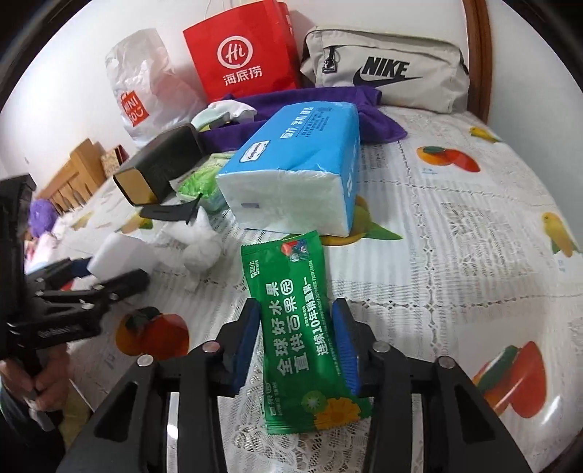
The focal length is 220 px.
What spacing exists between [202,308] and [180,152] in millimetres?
233

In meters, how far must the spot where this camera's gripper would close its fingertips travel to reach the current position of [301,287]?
0.01

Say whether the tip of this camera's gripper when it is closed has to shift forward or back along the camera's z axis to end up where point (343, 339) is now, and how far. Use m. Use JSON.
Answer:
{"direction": "back", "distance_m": 0.037}

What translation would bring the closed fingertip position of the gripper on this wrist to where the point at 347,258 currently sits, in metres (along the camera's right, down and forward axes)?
(0.033, -0.030, 0.017)

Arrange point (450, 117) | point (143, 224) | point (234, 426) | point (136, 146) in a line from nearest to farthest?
1. point (234, 426)
2. point (143, 224)
3. point (450, 117)
4. point (136, 146)

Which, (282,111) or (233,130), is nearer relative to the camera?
(282,111)

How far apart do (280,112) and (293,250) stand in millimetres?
158

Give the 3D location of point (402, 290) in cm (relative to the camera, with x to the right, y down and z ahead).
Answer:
(6.4, 2.6, 12.4)

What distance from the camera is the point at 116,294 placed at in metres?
0.12

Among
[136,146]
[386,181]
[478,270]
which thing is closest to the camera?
[478,270]

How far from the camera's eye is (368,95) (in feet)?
1.05

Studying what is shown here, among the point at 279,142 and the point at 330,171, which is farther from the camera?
the point at 279,142

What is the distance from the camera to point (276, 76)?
0.39 metres

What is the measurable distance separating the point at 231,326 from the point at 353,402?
2.73 inches

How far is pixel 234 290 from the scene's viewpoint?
5.75 inches

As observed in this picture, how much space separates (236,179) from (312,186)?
0.05 m

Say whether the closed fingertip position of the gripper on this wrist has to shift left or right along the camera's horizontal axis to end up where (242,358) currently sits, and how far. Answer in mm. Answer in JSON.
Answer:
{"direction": "left", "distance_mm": 22}

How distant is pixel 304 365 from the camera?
103mm

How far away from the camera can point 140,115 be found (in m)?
0.39

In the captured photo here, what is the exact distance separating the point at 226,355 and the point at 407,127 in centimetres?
35.1

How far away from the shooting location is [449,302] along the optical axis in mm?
111

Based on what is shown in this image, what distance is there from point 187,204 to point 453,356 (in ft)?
0.81

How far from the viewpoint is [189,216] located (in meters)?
0.19

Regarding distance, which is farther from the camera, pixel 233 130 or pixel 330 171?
pixel 233 130

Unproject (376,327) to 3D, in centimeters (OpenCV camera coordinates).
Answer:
(4.5, 4.4, 11.3)

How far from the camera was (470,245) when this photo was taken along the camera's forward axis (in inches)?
5.16

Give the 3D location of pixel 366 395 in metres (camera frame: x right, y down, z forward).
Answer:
(0.025, 0.052, 0.064)
